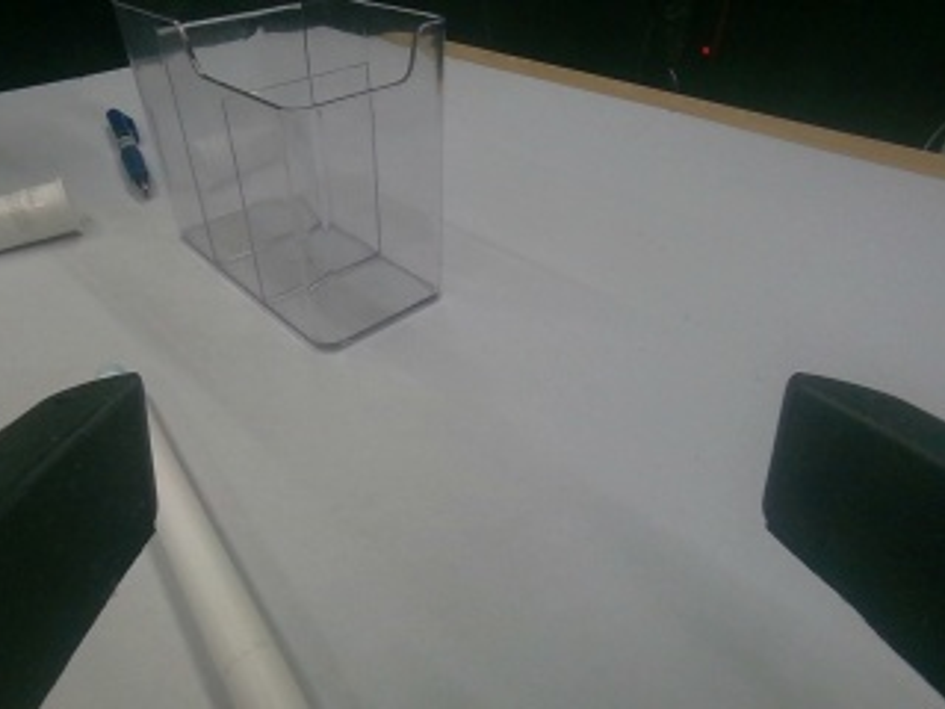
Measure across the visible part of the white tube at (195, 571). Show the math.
Physical size ≈ 1.2 cm
Edge pixels: (179, 580), (226, 556)
Size in pixels = √((226 − 179)² + (580 − 556)²) = 53 px
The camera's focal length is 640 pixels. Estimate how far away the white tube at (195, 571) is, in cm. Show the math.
Distance = focal length × physical size / size in pixels = 640 × 1.2 / 53 = 14.5 cm
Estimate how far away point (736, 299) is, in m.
0.248
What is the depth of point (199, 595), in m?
0.152
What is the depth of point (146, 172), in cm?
35.4
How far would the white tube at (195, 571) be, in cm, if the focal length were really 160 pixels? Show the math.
Distance = focal length × physical size / size in pixels = 160 × 1.2 / 53 = 3.6 cm
